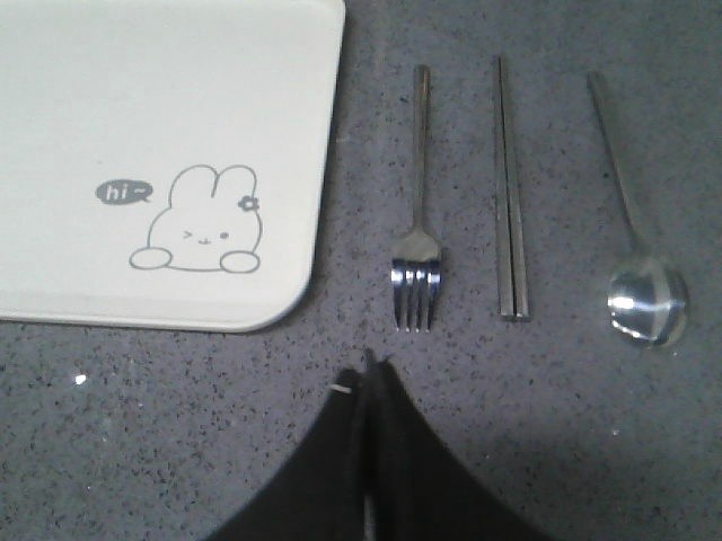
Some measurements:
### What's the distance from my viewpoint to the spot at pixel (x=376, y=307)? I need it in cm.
Approximately 27.2 centimetres.

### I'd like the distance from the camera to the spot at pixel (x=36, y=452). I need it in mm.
Approximately 243 millimetres.

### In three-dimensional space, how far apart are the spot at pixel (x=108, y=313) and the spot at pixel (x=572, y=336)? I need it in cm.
Approximately 22.2 centimetres.

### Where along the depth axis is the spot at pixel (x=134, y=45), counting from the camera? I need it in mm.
Approximately 376 millimetres.

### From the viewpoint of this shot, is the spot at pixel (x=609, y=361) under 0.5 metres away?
Yes.

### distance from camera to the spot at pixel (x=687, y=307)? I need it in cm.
Approximately 26.6 centimetres.

